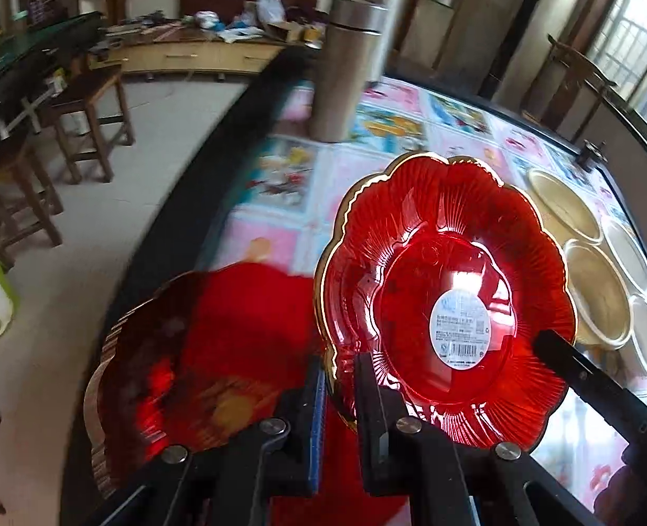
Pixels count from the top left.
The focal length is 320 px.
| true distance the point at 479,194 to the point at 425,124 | 37.6 centimetres. |
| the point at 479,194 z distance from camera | 16.3 centimetres. |
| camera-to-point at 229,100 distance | 173.3 centimetres. |
